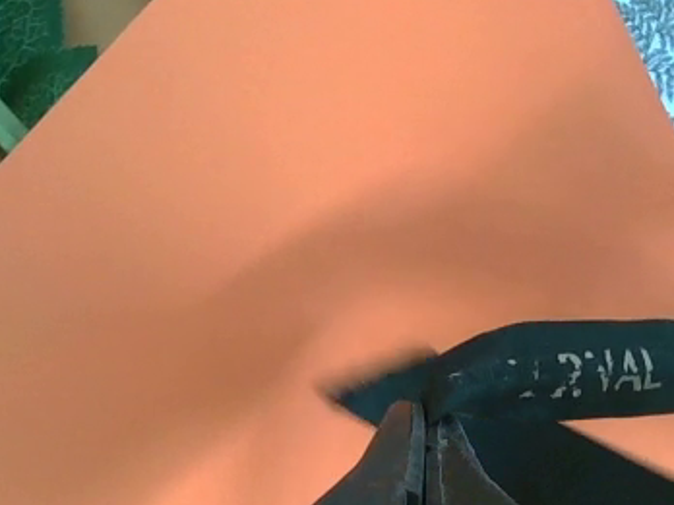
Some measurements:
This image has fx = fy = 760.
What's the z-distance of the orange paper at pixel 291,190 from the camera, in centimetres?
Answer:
The distance from the camera to the orange paper at pixel 291,190 is 18 centimetres.
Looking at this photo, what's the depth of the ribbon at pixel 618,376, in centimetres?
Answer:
The ribbon at pixel 618,376 sits 18 centimetres from the camera.
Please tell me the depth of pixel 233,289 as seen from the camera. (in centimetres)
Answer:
Relative to the camera, pixel 233,289 sits at a depth of 18 centimetres.
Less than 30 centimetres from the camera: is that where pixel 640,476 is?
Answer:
Yep.
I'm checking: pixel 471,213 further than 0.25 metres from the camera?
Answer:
Nope.
